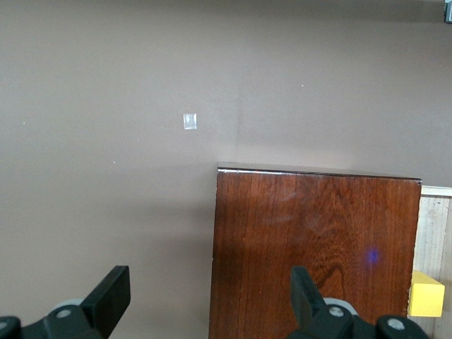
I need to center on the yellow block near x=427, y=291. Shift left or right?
Right
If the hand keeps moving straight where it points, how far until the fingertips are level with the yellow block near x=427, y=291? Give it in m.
About 0.221 meters
